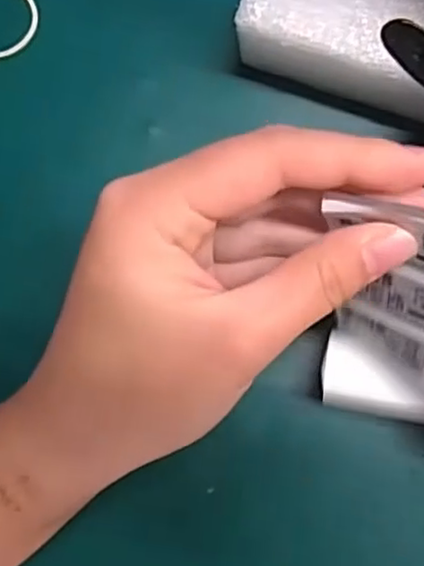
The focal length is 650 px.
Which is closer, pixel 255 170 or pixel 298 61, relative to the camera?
pixel 255 170

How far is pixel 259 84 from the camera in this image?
268mm

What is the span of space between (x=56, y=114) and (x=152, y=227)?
138 mm

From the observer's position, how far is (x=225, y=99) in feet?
0.884

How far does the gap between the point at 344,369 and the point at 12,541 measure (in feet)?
0.400

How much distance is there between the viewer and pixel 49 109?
280 millimetres

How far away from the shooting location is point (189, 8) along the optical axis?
0.271 metres

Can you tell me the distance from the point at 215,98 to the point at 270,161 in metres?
0.114

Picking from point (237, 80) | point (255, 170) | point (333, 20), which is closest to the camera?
point (255, 170)

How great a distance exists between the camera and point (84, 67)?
276 millimetres

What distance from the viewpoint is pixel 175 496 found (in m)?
0.253

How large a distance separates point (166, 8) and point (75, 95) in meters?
0.051

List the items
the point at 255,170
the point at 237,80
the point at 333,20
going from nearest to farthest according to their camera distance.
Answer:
the point at 255,170, the point at 333,20, the point at 237,80

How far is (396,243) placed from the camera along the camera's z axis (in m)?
0.178

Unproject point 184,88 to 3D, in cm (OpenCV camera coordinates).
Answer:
(-1.2, -7.9, 27.0)

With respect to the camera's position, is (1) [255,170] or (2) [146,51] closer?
(1) [255,170]

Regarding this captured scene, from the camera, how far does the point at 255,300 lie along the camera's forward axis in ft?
0.568

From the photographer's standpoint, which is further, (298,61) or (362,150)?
(298,61)

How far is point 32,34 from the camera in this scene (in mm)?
279

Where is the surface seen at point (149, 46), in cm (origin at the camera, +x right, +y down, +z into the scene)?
(-2.6, -9.7, 27.1)

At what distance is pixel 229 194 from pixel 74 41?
14.9cm

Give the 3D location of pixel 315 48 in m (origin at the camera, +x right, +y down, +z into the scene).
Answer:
(0.036, -0.081, 0.230)

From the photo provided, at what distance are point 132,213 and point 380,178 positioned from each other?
0.210ft
